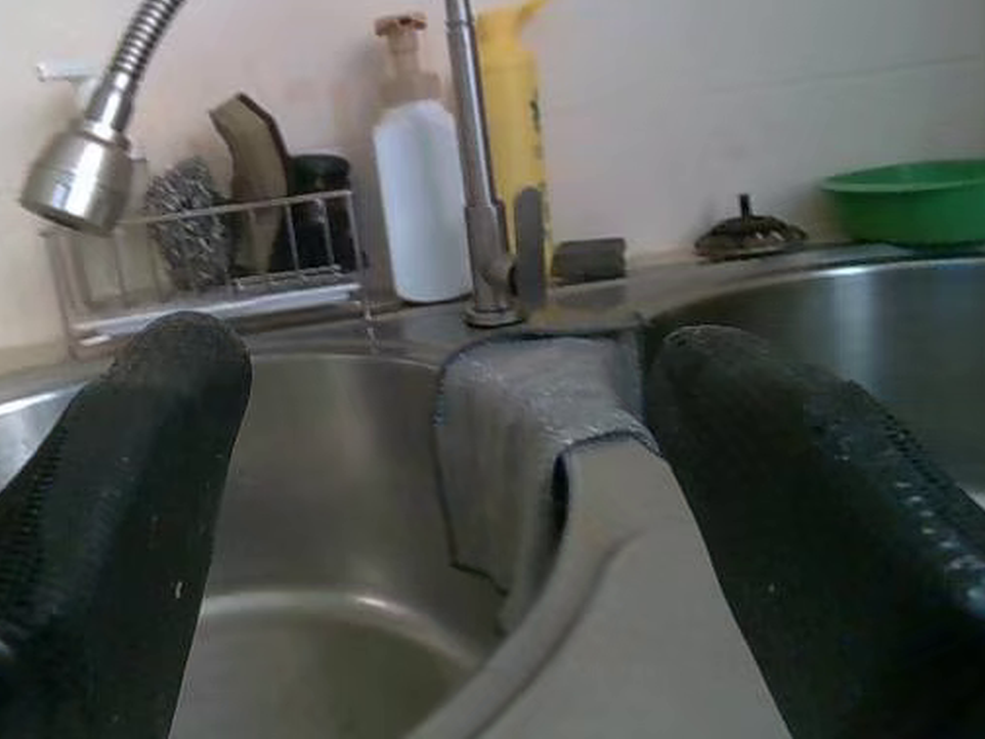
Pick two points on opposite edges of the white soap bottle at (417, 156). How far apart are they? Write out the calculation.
Actual size: about 19.4 cm
Endpoints: (399, 17), (436, 302)
Size in the image = sqrt((436 - 399)^2 + (302 - 17)^2) = 287 px
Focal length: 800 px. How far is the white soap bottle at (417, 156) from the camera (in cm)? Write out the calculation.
Depth = focal length * actual size / size in the image = 800 * 19.4 / 287 = 54.1 cm
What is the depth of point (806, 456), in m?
0.069
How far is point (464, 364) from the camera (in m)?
0.427
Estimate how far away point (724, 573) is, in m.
0.087
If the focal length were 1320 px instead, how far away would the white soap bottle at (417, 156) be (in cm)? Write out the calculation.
Depth = focal length * actual size / size in the image = 1320 * 19.4 / 287 = 89.2 cm
